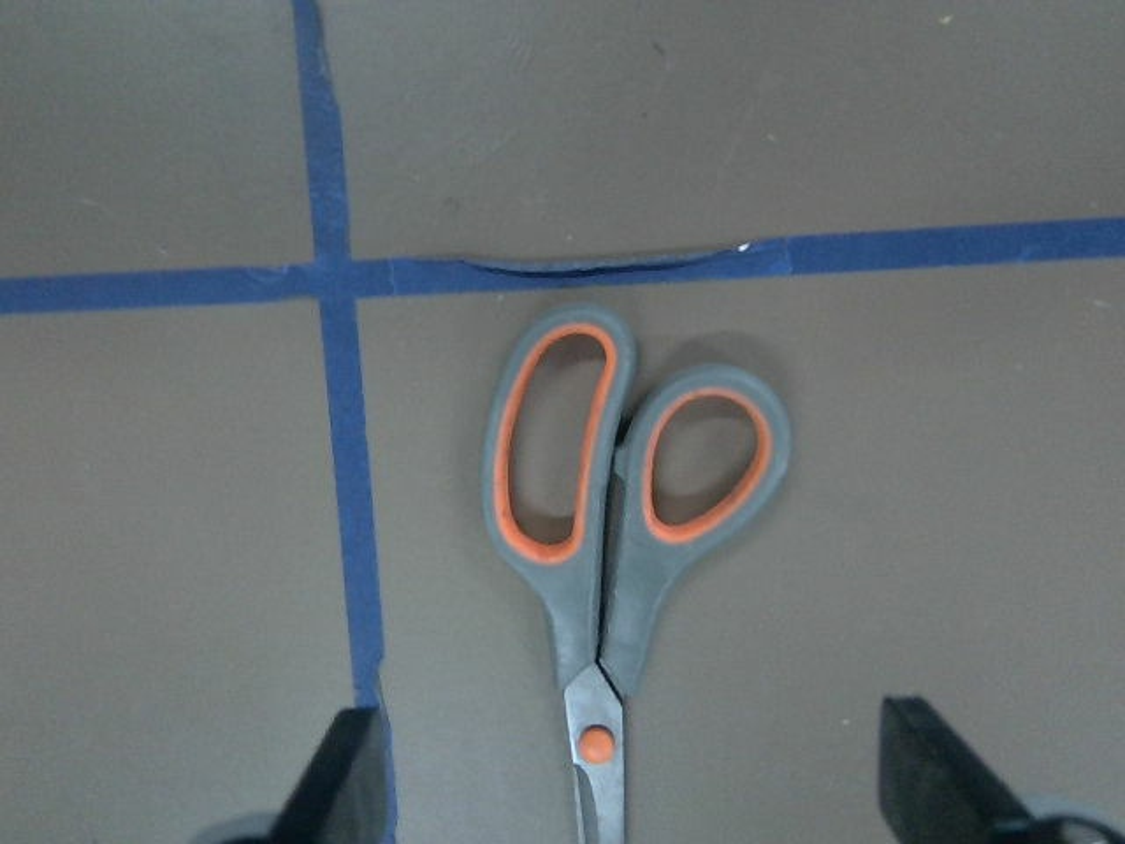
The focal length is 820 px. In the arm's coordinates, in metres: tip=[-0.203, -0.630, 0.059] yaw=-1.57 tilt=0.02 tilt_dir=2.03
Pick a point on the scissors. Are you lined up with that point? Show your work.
Scissors: at (600, 632)
Where the gripper would land: (617, 615)
Gap right in the picture ≈ -0.005 m
Gap up in the picture ≈ -0.007 m
Picture right, in the arm's axes = (cos(yaw), sin(yaw)) = (cos(-1.57), sin(-1.57)) = (0.001, -1.000)
Picture up, in the arm's axes = (-sin(yaw), cos(yaw)) = (1.000, 0.001)
Move = gap right * picture right + gap up * picture up = -0.005 * (0.001, -1.000) + (-0.007) * (1.000, 0.001) = (-0.007, 0.005) m
Target = tip + move = (-0.203, -0.630) + (-0.007, 0.005) = (-0.210, -0.625) m
Length of the move = sqrt((-0.007)^2 + 0.005^2) = 0.009 m
Lined up (within 0.02 m)? 0.009 < 0.02, so yes
